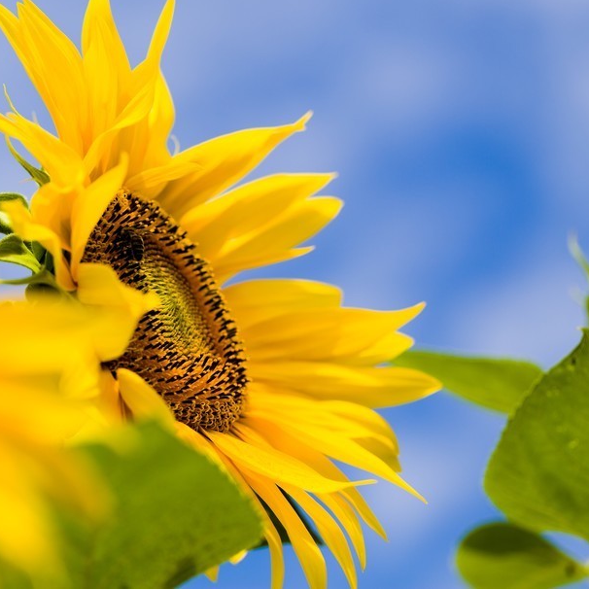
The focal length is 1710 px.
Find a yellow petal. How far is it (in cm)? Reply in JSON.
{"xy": [348, 381], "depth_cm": 64.6}
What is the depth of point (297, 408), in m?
0.634
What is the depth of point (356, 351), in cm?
65.0
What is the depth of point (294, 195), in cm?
68.1
